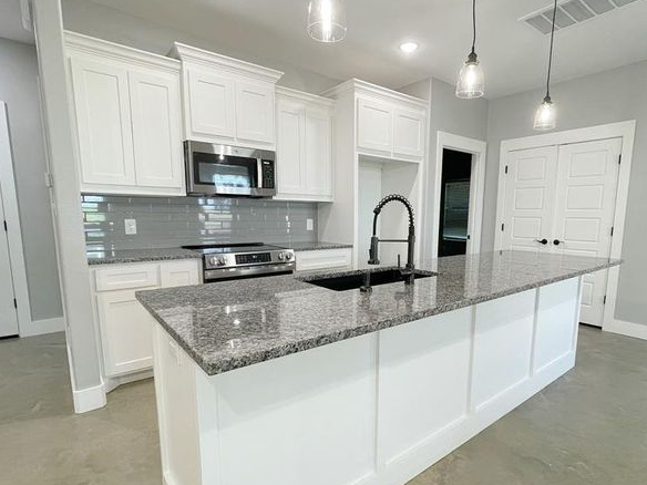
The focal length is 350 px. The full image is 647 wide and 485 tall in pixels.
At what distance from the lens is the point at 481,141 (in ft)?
15.2

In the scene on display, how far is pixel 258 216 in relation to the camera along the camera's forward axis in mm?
3749

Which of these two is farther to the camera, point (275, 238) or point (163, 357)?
point (275, 238)

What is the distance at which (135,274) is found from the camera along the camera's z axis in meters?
2.57

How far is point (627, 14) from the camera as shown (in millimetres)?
2612

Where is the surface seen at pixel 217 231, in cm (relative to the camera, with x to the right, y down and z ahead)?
(-99, -8, 353)

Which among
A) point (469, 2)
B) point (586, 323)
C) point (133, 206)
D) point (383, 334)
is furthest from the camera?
point (586, 323)

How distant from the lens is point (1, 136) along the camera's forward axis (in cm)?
359

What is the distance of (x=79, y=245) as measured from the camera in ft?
7.46

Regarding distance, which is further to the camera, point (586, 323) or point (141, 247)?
point (586, 323)

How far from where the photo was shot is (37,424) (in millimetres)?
2205

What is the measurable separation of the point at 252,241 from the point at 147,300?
2.32 metres

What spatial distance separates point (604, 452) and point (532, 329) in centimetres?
76

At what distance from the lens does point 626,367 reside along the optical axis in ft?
8.82

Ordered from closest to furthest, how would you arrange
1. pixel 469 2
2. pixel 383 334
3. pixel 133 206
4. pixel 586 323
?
pixel 383 334 < pixel 469 2 < pixel 133 206 < pixel 586 323

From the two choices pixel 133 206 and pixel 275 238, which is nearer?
pixel 133 206

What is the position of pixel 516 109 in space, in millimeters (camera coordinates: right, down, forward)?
(2457, -1667, 4360)

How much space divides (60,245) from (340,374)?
1.96m

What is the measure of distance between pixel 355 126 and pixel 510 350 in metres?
2.49

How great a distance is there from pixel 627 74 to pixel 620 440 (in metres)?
3.54

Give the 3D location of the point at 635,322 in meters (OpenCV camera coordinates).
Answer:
(3.27, 0.84, 3.36)

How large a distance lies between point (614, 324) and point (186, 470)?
429 cm

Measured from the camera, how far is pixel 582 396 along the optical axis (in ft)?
7.42
